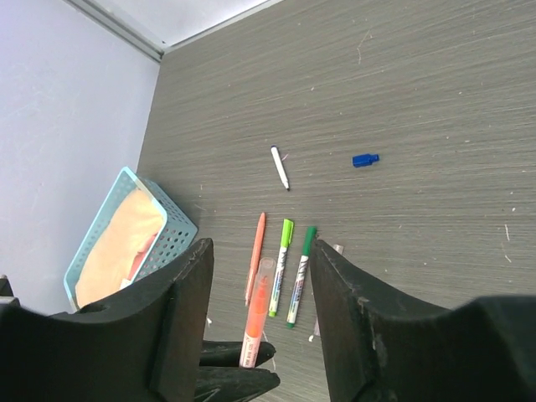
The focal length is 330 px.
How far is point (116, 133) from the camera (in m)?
0.809
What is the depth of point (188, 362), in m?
0.100
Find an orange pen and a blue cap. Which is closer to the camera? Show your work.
Orange pen: pixel (260, 305), depth ≈ 17.1 cm
Blue cap: pixel (365, 159), depth ≈ 43.4 cm
Depths: 17.1 < 43.4
Closer to the camera: orange pen
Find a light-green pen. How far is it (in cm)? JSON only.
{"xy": [287, 224], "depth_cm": 48.4}
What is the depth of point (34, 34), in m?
0.665
